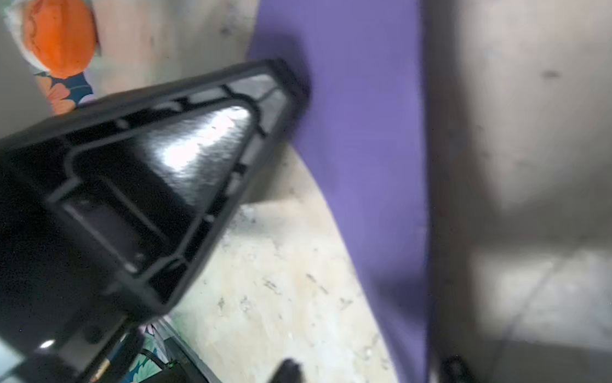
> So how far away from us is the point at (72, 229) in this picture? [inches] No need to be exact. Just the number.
4
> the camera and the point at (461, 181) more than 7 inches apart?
no
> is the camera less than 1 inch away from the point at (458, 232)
no
